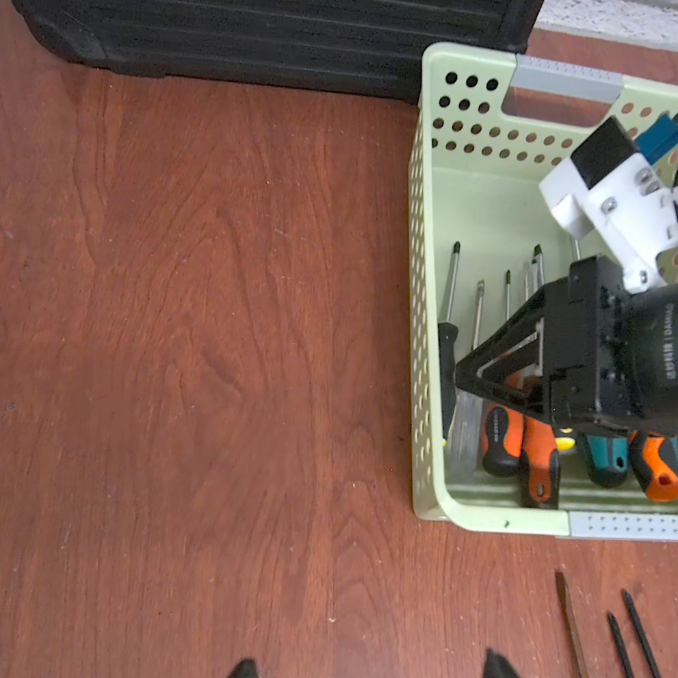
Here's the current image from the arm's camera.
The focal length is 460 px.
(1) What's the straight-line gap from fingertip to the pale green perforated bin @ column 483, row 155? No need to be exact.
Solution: I estimate 0.38 m.
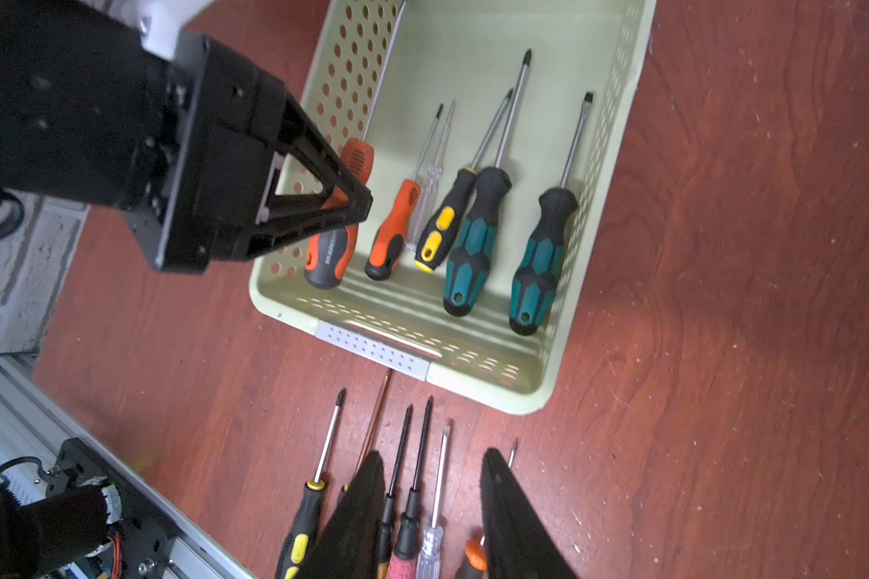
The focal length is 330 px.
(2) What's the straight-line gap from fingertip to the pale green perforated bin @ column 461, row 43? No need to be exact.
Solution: I estimate 0.33 m.
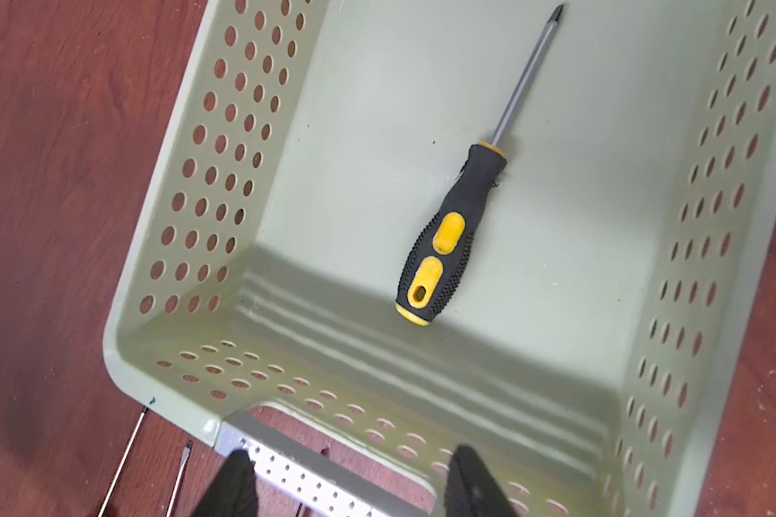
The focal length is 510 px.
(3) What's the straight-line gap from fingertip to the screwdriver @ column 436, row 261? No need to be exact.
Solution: I estimate 0.14 m.
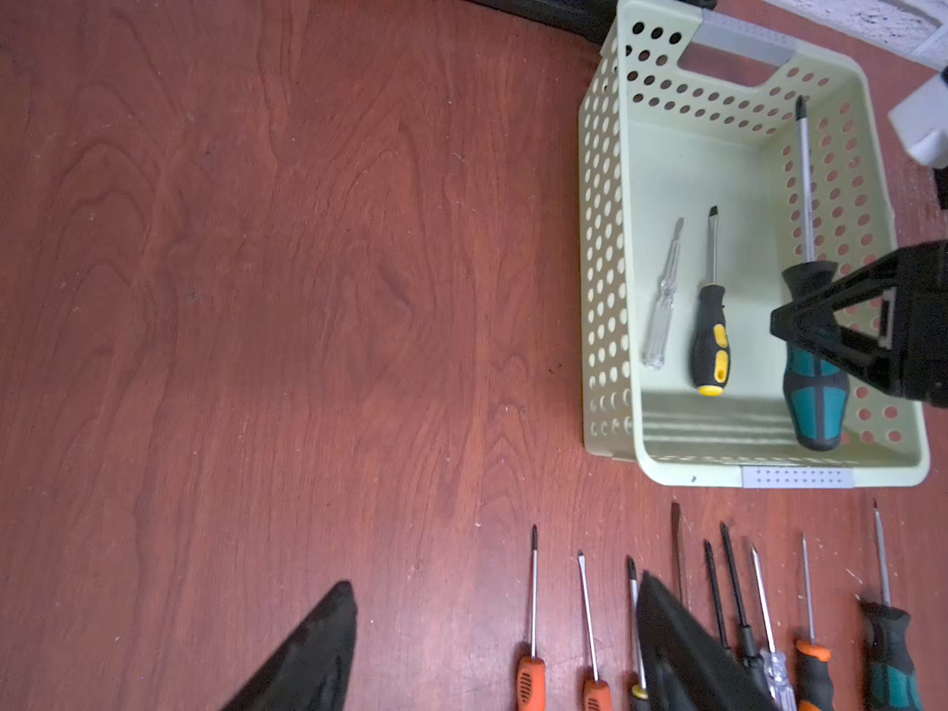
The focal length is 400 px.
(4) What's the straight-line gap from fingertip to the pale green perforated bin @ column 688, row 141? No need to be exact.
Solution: I estimate 0.40 m.
